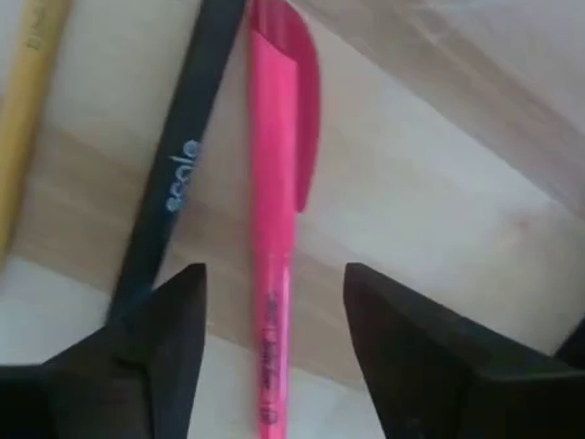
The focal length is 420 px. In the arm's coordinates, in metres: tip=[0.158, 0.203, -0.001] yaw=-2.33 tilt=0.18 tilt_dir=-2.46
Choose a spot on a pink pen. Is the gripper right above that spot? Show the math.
Pink pen: pixel (277, 192)
Spot straight below the gripper: (270, 266)
Error right in the image ≈ 0.001 m
Error up in the image ≈ 0.022 m
Image right, in the arm's axes = (cos(yaw), sin(yaw)) = (cos(-2.33), sin(-2.33)) = (-0.688, -0.725)
Image up, in the arm's axes = (-sin(yaw), cos(yaw)) = (0.725, -0.688)
Move = error right × image right + error up × image up = 0.001 × (-0.688, -0.725) + 0.022 × (0.725, -0.688) = (0.015, -0.016) m
Target = tip + move = (0.158, 0.203) + (0.015, -0.016) = (0.173, 0.187) m
Length of the move = √(0.015² + (-0.016)²) = 0.022 m
Lined up (within 0.02 m)? 0.022 ≥ 0.02, so no
